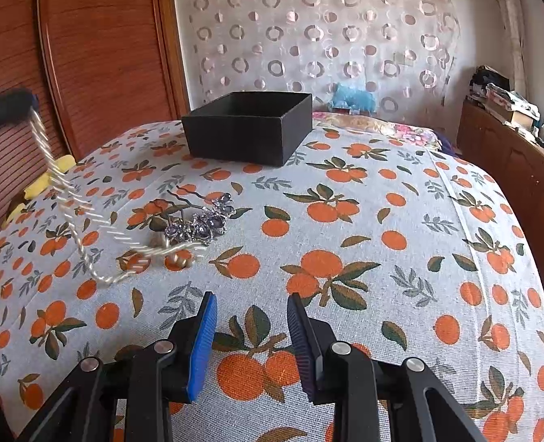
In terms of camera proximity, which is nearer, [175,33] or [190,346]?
[190,346]

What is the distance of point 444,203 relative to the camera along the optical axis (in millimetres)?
212

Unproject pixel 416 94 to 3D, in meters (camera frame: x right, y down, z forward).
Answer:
(1.183, -1.035, 1.600)

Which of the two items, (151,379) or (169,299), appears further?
(169,299)

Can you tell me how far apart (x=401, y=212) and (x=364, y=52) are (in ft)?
6.660

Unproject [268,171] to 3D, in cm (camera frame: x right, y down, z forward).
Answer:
(-0.3, -5.2, 26.3)

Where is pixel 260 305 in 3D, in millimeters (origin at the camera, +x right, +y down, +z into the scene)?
(-6, 50, 142)

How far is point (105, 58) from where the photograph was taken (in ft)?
2.432

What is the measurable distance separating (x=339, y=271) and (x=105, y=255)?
0.186 metres

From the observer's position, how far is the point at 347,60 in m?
1.670

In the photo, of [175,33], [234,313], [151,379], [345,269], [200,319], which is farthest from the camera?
[175,33]

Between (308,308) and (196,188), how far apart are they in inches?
6.63

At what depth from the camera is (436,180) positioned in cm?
24.5

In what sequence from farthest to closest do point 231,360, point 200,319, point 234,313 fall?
point 234,313, point 231,360, point 200,319

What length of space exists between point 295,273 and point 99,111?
3.659 feet

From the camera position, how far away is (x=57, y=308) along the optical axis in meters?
0.134

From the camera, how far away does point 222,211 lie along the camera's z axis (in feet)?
0.695

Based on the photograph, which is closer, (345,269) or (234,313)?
(234,313)

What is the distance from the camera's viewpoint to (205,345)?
84mm

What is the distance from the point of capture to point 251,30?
1.664 m

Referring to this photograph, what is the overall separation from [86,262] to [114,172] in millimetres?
183

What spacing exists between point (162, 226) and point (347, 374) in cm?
18.8

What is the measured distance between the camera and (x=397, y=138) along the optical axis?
3.728 feet
